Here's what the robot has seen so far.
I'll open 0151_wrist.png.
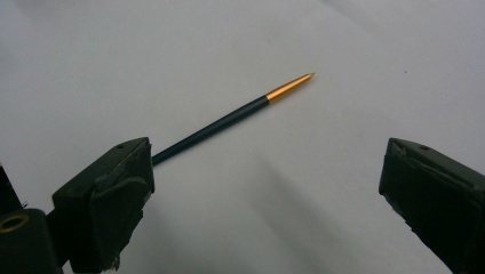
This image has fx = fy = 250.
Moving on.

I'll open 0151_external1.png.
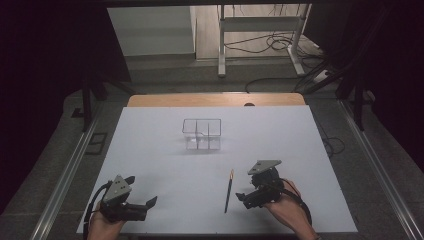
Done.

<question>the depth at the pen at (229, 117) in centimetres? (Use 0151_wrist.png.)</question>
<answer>16.6</answer>
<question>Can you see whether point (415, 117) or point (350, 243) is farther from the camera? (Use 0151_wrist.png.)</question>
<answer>point (415, 117)</answer>
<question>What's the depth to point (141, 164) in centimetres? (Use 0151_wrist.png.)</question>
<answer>8.3</answer>
